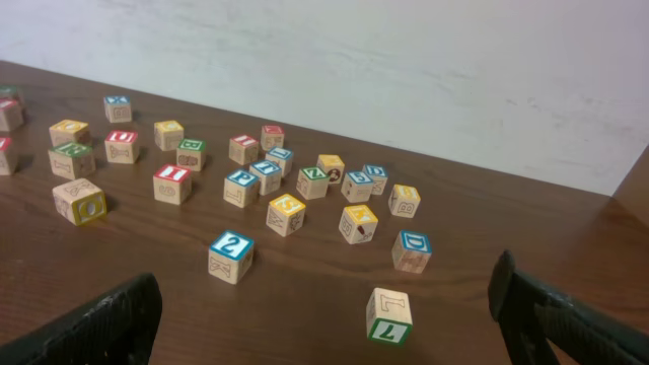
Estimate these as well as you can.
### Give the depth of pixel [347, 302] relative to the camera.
30.2 cm.

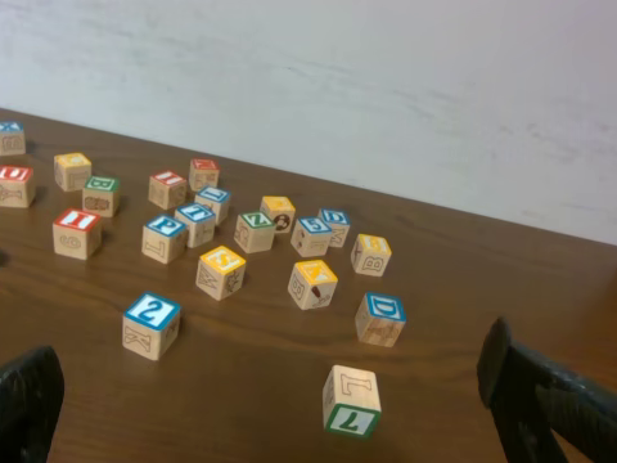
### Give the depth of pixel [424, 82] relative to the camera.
56.0 cm.

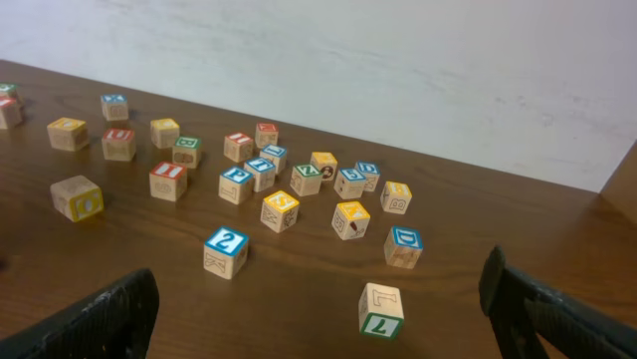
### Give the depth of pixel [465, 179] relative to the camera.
56.7 cm.

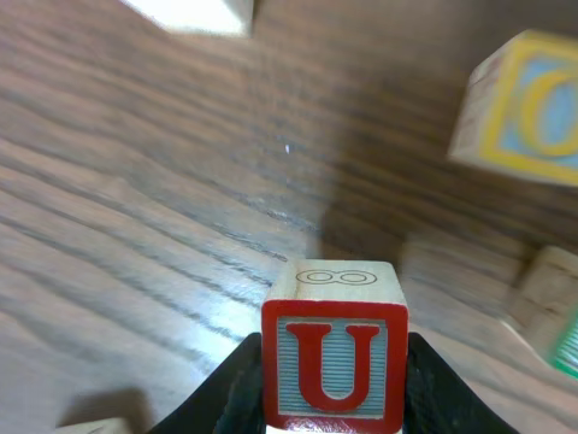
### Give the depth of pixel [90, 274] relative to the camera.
14.6 cm.

